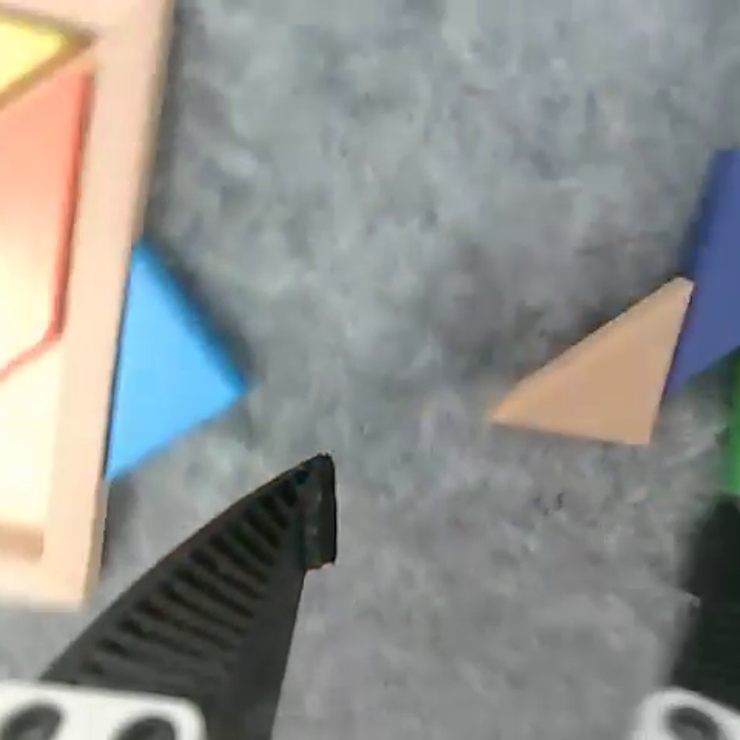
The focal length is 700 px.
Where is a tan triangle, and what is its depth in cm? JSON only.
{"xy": [602, 380], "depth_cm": 14.4}
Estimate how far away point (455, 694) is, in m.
0.177
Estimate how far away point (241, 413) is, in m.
0.151
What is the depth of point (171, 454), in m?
0.154
